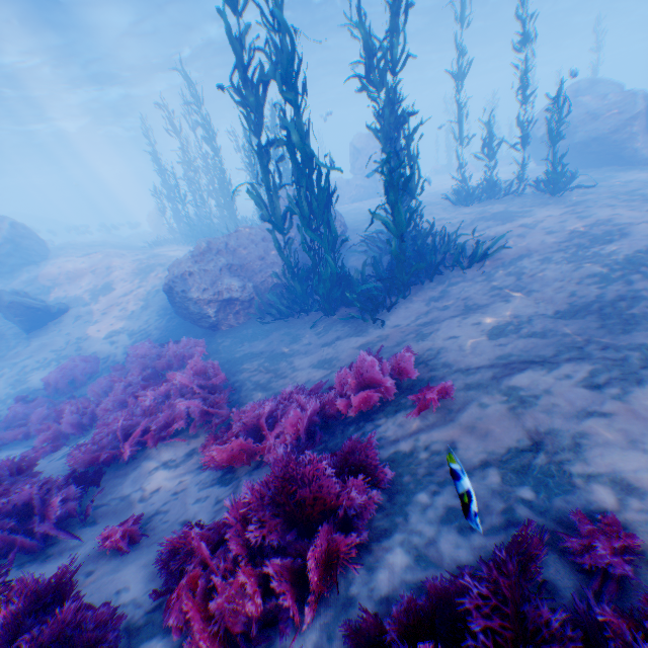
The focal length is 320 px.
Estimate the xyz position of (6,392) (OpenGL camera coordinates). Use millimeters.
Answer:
(-9651, -2078, -9852)

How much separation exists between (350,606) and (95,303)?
14649 mm

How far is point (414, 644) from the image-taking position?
4.40 ft

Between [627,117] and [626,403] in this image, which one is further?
[627,117]

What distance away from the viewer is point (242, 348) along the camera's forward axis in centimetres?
790

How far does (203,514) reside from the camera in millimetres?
3230

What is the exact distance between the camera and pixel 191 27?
21.4 meters

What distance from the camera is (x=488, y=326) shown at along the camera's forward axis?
4746 mm

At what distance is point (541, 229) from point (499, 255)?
4.76 feet

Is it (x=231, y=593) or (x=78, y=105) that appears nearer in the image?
(x=231, y=593)

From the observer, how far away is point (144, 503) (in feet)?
12.3

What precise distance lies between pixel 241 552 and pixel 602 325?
439 cm

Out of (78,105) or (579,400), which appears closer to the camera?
(579,400)

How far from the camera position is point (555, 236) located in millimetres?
6867

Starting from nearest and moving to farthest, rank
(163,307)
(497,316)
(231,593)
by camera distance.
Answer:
(231,593), (497,316), (163,307)

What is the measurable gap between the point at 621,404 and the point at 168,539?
12.0 ft

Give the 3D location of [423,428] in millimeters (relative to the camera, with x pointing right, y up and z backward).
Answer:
(997, -1047, -3238)

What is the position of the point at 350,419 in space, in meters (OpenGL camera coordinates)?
(0.33, -1.18, -3.99)

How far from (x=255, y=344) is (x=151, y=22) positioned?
24.1m

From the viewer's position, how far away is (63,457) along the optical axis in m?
5.30

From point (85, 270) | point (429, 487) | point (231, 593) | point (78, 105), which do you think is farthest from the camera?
point (78, 105)

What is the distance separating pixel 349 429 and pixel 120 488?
3.02m

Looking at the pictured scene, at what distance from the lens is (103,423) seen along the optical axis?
5.02m
